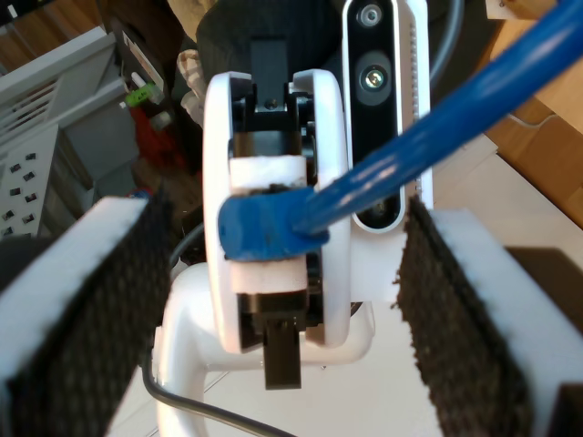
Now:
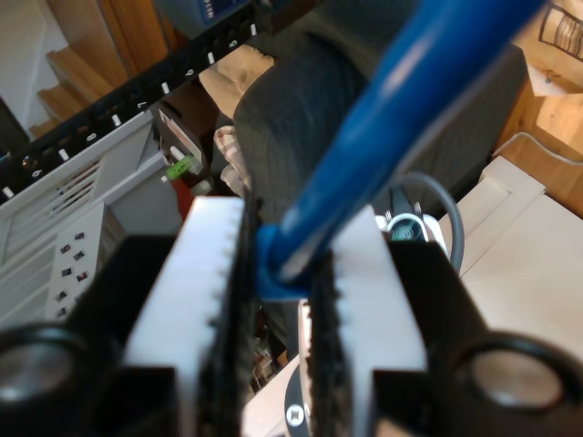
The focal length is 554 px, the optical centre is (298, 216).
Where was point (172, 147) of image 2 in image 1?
[133, 74]
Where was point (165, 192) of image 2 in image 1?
[123, 120]
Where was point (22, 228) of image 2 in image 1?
out of view
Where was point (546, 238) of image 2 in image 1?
[492, 196]
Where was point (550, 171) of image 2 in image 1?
[505, 132]
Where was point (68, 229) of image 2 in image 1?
[19, 149]
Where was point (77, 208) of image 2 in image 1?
[30, 128]
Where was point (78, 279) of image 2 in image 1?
[27, 199]
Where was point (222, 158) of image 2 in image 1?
[184, 84]
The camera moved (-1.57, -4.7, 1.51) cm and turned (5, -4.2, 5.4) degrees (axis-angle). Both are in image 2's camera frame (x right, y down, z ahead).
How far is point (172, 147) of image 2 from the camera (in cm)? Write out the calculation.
Match in image 1: (133, 74)
Lens distortion: small
Corrected for the turn = (133, 74) rotated by (-5, 4.2, -5.4) degrees = (169, 140)
Shift in y = 140 - 147 = -7 px, too small to triangulate
Depth ≈ 318.8 cm
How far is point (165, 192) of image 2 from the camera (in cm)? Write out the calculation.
Match in image 1: (123, 120)
Lens distortion: small
Corrected for the turn = (123, 120) rotated by (-5, 4.2, -5.4) degrees = (162, 185)
Shift in y = 185 - 192 = -7 px, too small to triangulate
Depth ≈ 400.1 cm
